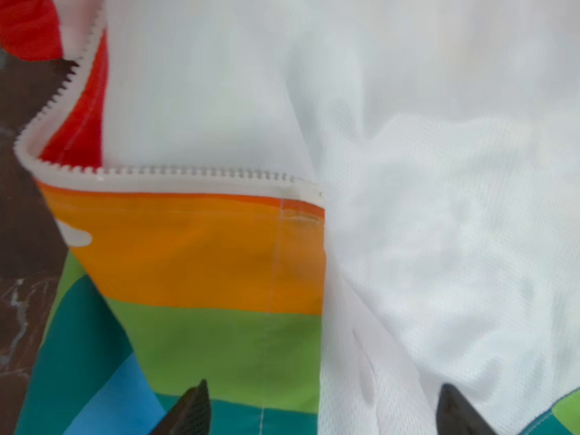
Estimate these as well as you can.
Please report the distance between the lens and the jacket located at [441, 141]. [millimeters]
Close to 145 mm.
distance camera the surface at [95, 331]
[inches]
Close to 5.5 in.
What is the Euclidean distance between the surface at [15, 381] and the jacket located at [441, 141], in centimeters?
Somewhere around 20.6 cm.
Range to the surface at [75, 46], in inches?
Roughly 5.7 in from the viewpoint.
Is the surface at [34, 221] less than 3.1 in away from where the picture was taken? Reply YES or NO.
NO.
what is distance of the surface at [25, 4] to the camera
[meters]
0.137 m or so.
